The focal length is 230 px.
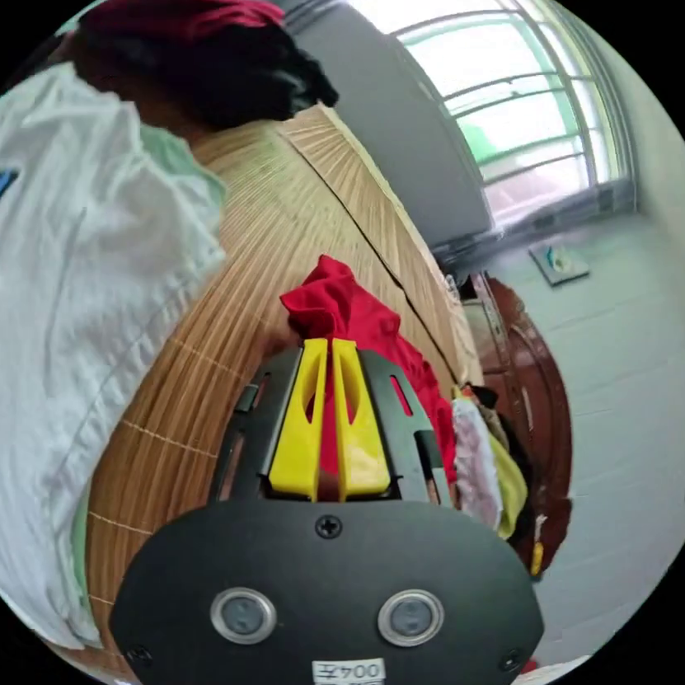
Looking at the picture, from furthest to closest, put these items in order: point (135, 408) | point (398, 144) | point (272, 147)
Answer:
point (398, 144), point (272, 147), point (135, 408)

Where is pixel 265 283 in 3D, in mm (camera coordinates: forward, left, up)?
(234, 82, 63)

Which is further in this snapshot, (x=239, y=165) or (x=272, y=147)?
(x=272, y=147)

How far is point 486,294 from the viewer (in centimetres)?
173.0

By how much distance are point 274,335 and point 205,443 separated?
0.398ft

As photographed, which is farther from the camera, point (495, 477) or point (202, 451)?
point (495, 477)

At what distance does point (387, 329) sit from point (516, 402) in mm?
1290

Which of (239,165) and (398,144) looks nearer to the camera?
(239,165)

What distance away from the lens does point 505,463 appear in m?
0.640

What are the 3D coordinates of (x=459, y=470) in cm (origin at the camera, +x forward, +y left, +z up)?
(63.0, -38.2, -40.7)

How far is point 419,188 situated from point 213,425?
220.6 cm

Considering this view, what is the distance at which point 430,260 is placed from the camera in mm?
1369

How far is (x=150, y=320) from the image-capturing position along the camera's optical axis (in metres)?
0.100

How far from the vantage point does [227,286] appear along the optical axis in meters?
0.195

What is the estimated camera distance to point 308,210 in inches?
13.71

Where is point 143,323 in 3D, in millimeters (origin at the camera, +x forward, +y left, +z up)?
(97, 108, 11)

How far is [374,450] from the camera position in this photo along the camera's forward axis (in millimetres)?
70

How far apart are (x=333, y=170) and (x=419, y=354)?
1.701 feet

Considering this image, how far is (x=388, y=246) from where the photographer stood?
0.669 metres

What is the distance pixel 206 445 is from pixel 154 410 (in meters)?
0.046

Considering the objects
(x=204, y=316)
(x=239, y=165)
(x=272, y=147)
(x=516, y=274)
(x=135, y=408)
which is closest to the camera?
(x=135, y=408)

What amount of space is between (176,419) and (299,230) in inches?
11.33

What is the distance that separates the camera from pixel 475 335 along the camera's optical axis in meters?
1.569
